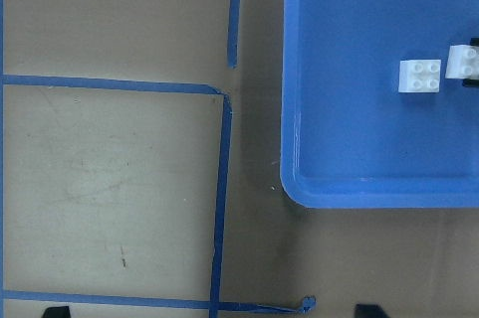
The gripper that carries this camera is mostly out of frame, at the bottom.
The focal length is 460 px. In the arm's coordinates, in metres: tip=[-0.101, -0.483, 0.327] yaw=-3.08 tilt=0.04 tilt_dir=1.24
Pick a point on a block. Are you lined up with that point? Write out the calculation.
Block: at (418, 74)
Spot straight below the gripper: (195, 154)
Error right in the picture: about 0.218 m
Error up in the picture: about 0.082 m
Picture right, in the arm's axes = (cos(yaw), sin(yaw)) = (cos(-3.08), sin(-3.08)) = (-0.998, -0.062)
Picture up, in the arm's axes = (-sin(yaw), cos(yaw)) = (0.062, -0.998)
Move = error right * picture right + error up * picture up = 0.218 * (-0.998, -0.062) + 0.082 * (0.062, -0.998) = (-0.212, -0.095) m
New position = tip + move = (-0.101, -0.483) + (-0.212, -0.095) = (-0.313, -0.578) m
Length of the move = sqrt((-0.212)^2 + (-0.095)^2) = 0.232 m
Lined up (within 0.02 m)? 0.232 >= 0.02, so no
